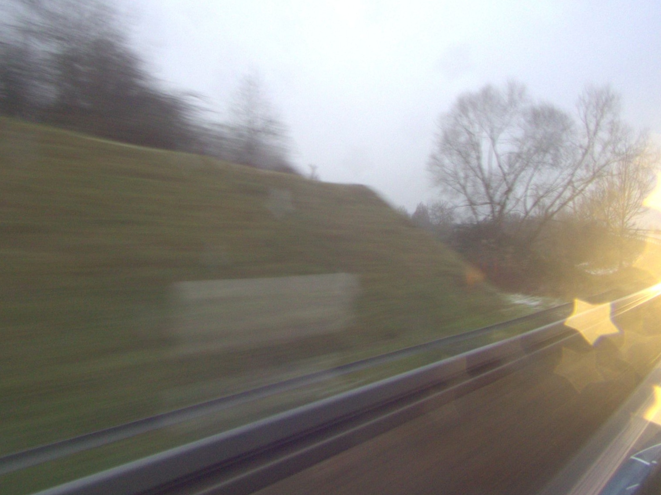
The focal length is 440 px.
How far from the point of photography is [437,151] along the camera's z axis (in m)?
35.2

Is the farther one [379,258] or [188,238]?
[379,258]

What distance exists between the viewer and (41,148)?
21.8 ft

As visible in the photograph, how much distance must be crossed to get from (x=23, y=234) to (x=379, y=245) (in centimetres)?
746

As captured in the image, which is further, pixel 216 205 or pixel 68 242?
pixel 216 205

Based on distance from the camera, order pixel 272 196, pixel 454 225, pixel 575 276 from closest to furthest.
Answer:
pixel 272 196, pixel 575 276, pixel 454 225

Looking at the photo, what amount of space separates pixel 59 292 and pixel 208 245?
7.96 ft

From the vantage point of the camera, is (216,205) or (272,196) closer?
(216,205)

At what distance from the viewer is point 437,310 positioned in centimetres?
963

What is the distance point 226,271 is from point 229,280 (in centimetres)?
20

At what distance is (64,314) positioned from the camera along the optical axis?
180 inches

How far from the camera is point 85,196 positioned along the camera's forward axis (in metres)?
6.28

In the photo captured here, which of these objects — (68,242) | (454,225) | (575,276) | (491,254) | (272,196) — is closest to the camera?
(68,242)

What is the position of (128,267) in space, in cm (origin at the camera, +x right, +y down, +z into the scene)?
(-270, 25, 563)

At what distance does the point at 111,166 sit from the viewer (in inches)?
285

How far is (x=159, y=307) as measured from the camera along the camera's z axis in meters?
5.35

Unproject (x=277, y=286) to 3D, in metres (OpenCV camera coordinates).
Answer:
(-0.86, 0.61, 7.08)

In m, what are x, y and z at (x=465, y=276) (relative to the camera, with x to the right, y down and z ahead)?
(3.70, 0.78, 12.46)

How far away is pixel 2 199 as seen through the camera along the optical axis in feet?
17.8

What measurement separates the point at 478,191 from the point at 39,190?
29.9 m

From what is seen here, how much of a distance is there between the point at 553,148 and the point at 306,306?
26147 millimetres

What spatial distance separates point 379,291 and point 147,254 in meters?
4.61

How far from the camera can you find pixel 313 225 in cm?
942
